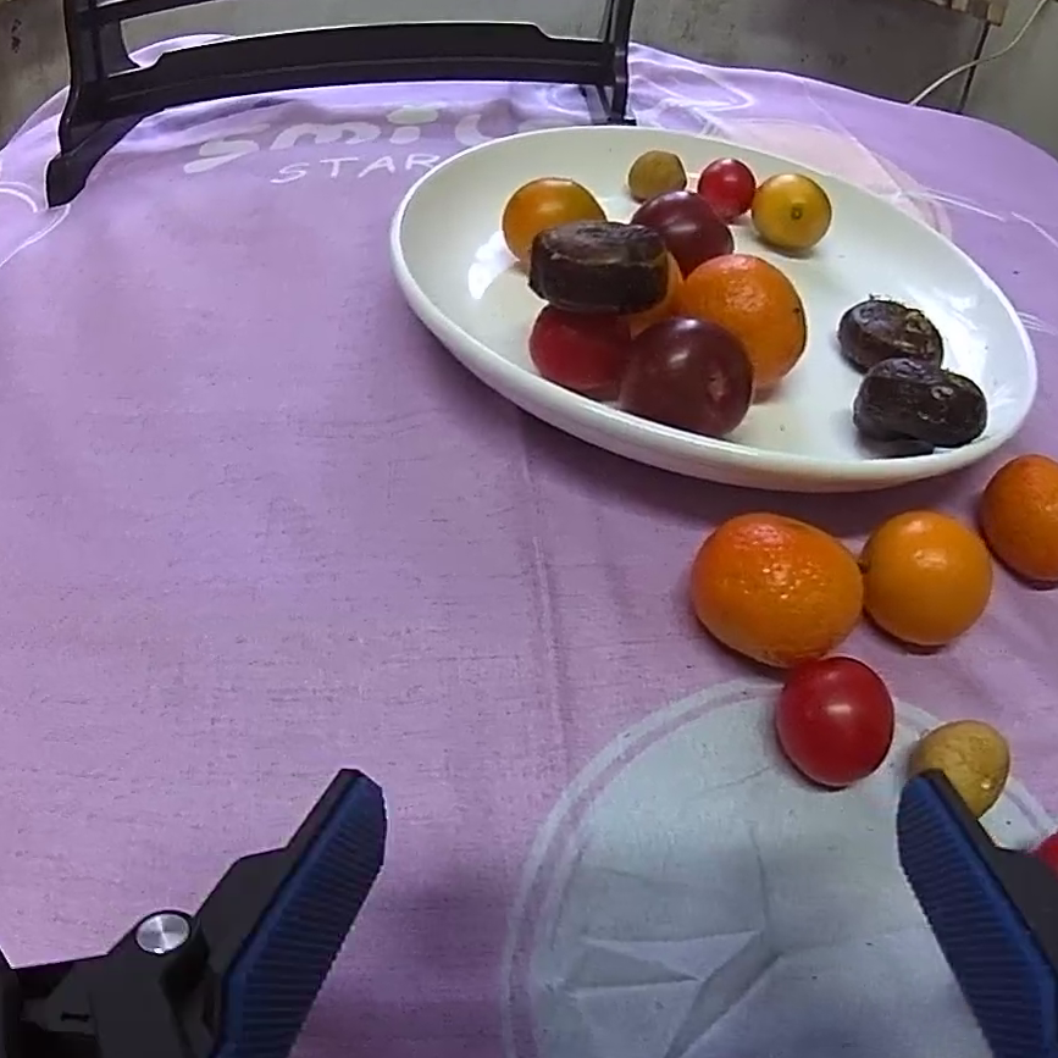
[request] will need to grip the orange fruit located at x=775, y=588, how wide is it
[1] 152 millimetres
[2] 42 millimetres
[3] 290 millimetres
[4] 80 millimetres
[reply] 2
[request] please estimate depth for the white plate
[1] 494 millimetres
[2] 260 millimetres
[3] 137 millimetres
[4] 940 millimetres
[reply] 2
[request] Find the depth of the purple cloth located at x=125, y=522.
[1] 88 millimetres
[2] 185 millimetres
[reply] 2
